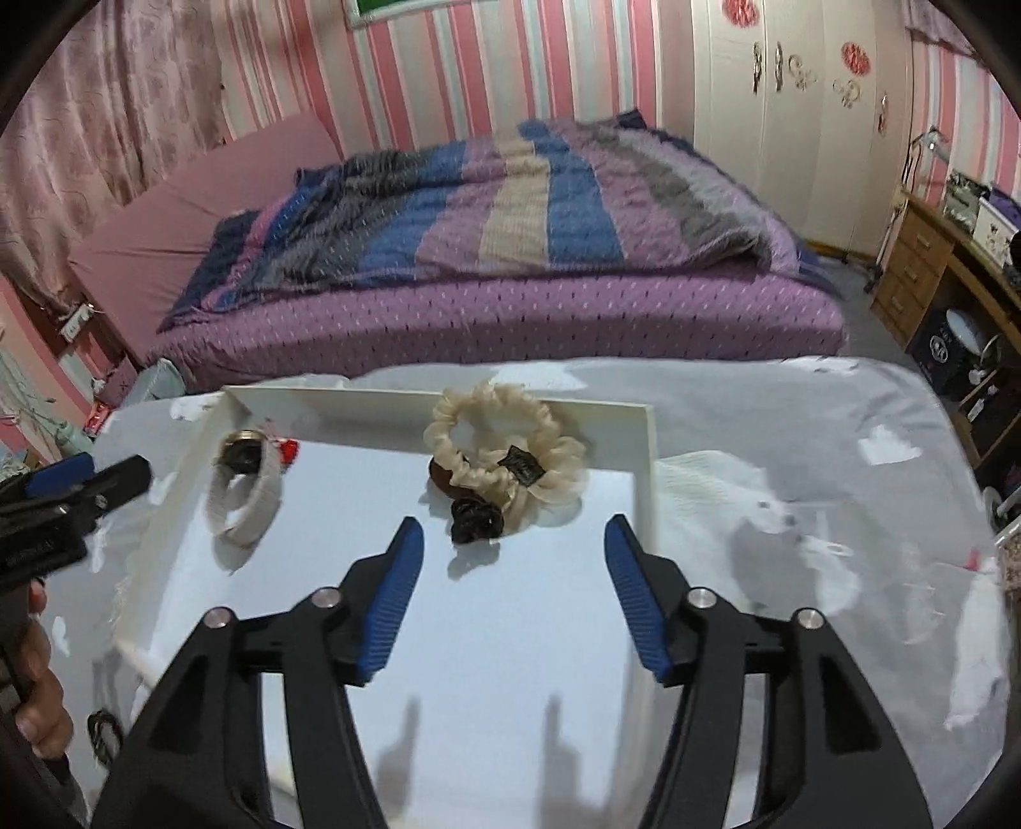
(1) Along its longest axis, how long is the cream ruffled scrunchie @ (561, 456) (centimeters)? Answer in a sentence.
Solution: Based on the photo, the length of the cream ruffled scrunchie @ (561, 456) is estimated at 9.2 centimeters.
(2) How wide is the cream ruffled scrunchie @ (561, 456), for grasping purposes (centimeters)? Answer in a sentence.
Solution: To grasp the cream ruffled scrunchie @ (561, 456), the gripper must open about 6.0 centimeters.
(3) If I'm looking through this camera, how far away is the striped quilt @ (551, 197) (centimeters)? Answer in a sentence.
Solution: Along the camera's viewing axis, the striped quilt @ (551, 197) is 103.0 centimeters out.
